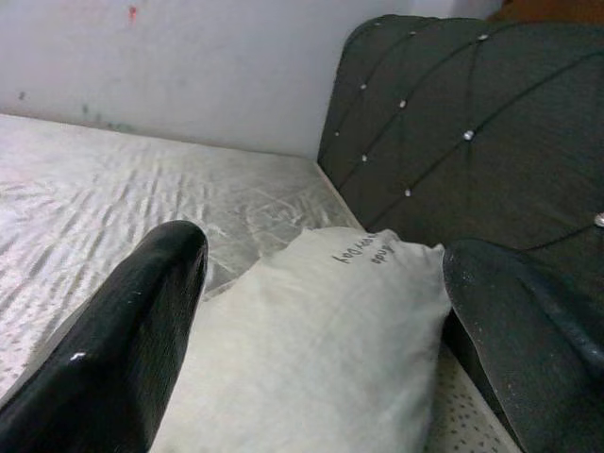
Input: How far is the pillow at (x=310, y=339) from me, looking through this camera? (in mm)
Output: Close to 416 mm.
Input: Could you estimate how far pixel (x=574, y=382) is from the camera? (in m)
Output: Maybe 0.061 m.
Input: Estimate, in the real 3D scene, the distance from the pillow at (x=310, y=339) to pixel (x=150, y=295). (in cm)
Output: Straight line: 36.7 cm.
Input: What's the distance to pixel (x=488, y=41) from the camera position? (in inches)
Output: Maybe 26.0 in.
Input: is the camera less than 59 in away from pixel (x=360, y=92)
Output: yes
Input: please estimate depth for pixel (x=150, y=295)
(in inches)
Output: 2.7 in or so.
